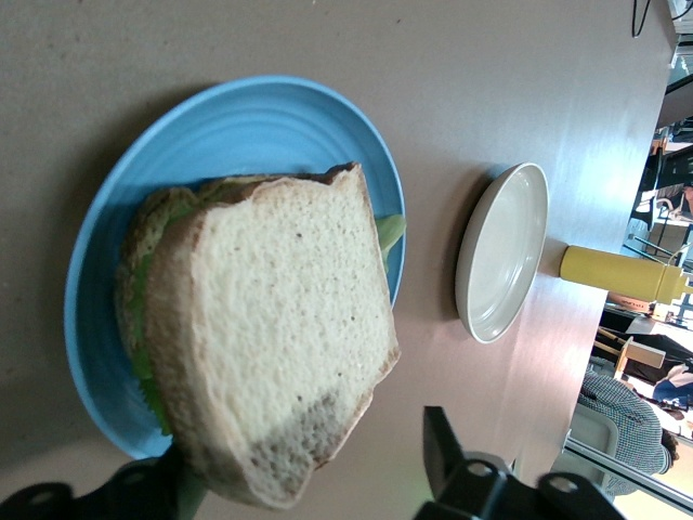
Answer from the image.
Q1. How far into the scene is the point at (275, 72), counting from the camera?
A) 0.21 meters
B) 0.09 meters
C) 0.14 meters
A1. A) 0.21 meters

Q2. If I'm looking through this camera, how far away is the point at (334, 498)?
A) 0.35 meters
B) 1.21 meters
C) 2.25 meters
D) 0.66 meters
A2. A) 0.35 meters

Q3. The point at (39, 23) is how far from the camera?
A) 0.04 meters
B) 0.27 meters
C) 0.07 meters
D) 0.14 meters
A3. D) 0.14 meters

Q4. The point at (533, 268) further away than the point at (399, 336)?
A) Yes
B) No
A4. A) Yes

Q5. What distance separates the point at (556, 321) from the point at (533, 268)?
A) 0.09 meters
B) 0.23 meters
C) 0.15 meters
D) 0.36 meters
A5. D) 0.36 meters

